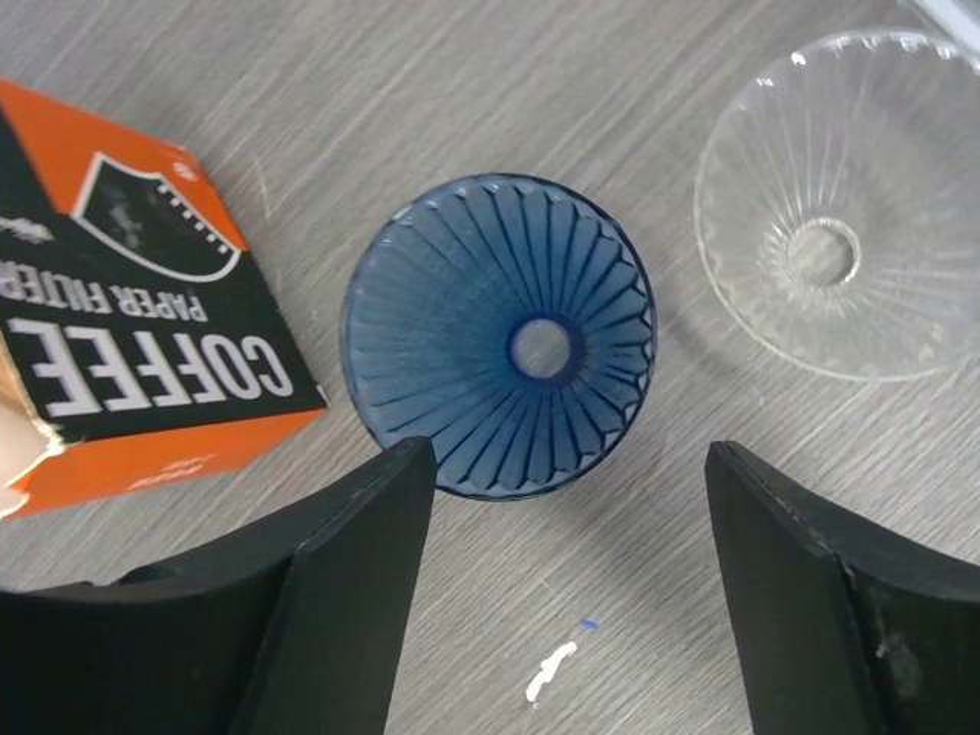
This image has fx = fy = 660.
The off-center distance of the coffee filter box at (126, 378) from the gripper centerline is 12.6 cm left.
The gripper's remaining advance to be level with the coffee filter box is 3.7 cm.
